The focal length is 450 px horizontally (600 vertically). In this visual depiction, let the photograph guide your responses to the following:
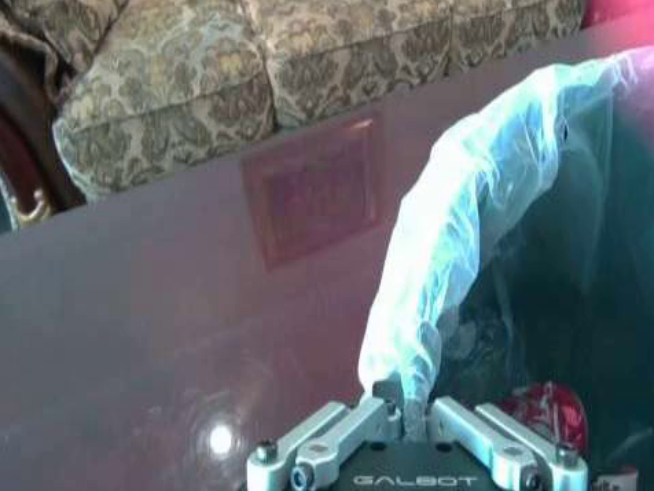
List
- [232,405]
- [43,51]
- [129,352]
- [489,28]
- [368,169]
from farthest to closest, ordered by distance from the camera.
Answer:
[489,28] → [43,51] → [368,169] → [129,352] → [232,405]

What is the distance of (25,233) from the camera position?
796 mm

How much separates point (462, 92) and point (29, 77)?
38.67 inches

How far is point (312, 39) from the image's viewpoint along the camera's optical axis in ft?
3.91

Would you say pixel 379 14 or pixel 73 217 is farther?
pixel 379 14

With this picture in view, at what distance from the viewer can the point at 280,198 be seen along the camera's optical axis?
2.510ft

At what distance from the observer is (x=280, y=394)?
54.5 centimetres

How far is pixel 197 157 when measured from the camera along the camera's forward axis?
3.858 ft

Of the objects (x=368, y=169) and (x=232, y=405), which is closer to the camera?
(x=232, y=405)

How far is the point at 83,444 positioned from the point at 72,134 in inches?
29.61

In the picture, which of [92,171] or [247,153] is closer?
[247,153]

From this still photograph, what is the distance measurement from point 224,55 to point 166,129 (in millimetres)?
203

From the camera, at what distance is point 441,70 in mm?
1298

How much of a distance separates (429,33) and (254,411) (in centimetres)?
99.5

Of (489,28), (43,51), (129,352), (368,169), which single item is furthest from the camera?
(489,28)

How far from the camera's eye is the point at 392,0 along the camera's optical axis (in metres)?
1.25

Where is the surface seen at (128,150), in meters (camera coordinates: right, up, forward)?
(-0.483, 0.176, 1.157)

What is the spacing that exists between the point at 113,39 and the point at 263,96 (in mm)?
419

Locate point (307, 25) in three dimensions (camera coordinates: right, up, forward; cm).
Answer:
(-5.0, 44.6, 121.4)

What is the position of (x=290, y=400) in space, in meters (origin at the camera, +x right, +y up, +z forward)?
(-0.041, -0.138, 0.538)

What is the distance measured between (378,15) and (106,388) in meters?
0.97

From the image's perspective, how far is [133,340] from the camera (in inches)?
24.78

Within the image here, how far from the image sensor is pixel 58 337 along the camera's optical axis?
2.138ft
